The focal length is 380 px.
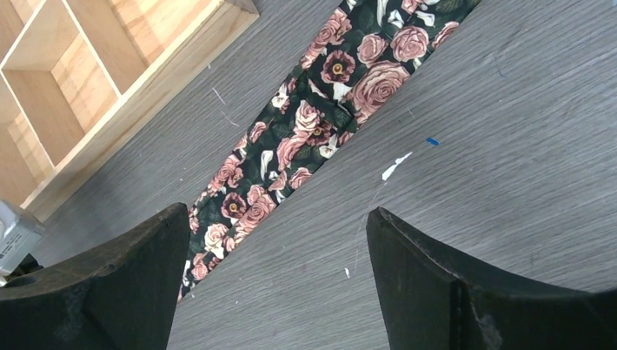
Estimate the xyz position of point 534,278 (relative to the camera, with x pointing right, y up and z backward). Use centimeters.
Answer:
(13.9, -6.3, -24.0)

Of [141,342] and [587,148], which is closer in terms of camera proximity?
[141,342]

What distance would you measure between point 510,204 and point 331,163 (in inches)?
4.58

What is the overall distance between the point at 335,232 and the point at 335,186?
3.5 cm

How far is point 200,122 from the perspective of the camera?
0.310 meters

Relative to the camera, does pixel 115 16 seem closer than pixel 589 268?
No

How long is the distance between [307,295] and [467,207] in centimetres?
14.0

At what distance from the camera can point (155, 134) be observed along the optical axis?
13.00 inches

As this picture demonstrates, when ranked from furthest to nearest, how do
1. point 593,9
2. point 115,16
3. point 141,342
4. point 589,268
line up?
point 115,16, point 589,268, point 593,9, point 141,342

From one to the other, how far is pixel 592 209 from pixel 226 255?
0.258 metres

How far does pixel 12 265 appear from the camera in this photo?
25.8 cm

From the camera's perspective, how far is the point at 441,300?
83 mm

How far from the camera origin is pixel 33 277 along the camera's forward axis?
7.6 cm

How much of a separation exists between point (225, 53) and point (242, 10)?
47 mm

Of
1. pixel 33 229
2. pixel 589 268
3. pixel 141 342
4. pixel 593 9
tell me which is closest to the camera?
pixel 141 342

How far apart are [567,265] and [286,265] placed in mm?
188

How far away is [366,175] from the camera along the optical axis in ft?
0.876

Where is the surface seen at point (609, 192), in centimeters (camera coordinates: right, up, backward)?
(16.7, -1.0, -21.7)

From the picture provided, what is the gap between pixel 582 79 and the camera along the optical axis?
21.1 centimetres

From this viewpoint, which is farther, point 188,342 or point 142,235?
point 188,342

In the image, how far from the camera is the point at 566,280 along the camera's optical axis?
9.22 inches

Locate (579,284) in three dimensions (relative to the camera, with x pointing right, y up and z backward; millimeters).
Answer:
(160, -65, -232)

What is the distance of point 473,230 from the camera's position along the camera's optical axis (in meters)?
0.248
